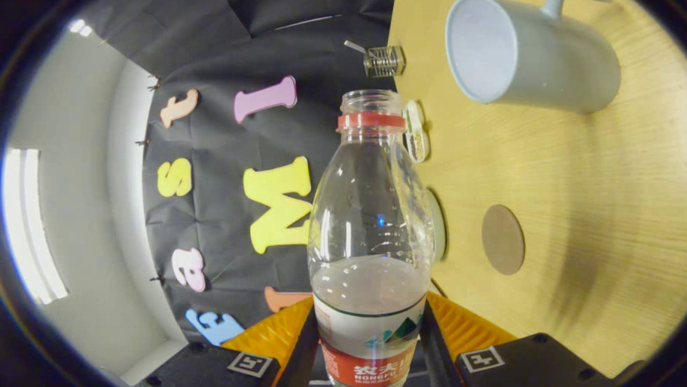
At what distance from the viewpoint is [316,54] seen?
86.6 centimetres

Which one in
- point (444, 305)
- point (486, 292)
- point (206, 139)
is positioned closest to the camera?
point (444, 305)

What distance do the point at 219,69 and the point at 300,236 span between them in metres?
1.007

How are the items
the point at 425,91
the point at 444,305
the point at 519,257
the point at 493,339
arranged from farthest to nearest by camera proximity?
the point at 425,91 → the point at 519,257 → the point at 444,305 → the point at 493,339

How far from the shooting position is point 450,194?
0.485m

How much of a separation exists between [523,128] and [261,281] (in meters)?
0.984

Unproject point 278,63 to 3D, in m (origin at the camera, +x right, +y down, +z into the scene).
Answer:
(-0.293, -0.637, 0.901)

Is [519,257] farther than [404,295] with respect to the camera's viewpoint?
Yes

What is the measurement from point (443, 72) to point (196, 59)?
4.360ft

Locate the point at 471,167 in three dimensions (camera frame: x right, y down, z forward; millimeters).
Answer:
(212, -50, 371)

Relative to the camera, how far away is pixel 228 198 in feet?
3.065

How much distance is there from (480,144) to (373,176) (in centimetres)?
31.0

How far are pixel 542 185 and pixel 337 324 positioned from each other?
246 mm

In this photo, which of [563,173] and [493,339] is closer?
[493,339]

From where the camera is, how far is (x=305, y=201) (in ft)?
2.781

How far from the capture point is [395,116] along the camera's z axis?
0.326ft

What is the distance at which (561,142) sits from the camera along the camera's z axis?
0.157 metres

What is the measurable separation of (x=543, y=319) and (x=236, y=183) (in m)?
1.022

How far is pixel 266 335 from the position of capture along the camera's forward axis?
91 millimetres

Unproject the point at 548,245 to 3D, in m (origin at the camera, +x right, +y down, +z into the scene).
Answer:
(0.217, 0.063, 0.191)

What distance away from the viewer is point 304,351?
0.089 m

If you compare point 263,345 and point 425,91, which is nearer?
point 263,345

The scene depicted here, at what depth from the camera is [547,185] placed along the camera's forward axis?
18.9 centimetres
